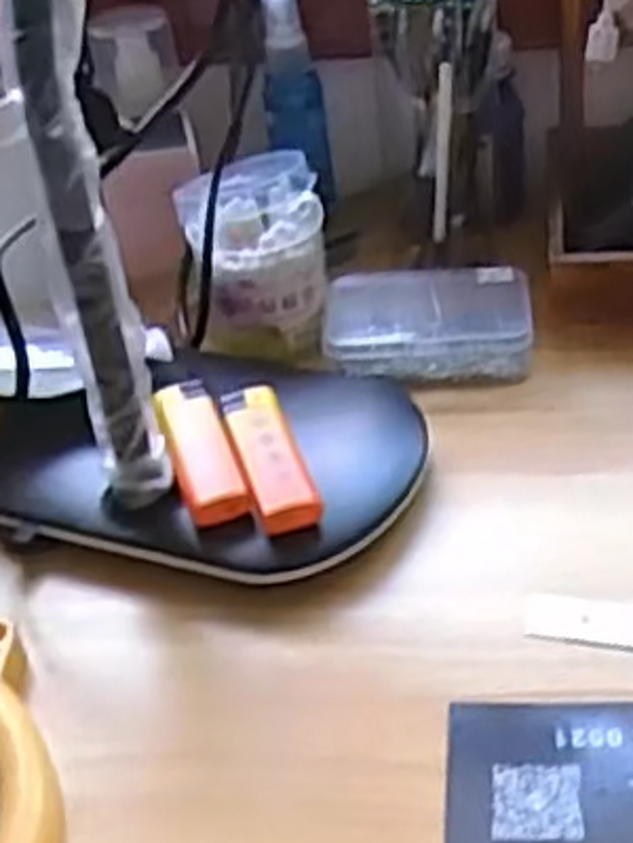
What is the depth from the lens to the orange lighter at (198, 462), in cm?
50.1
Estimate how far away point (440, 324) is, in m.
0.576
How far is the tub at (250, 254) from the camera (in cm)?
58.3
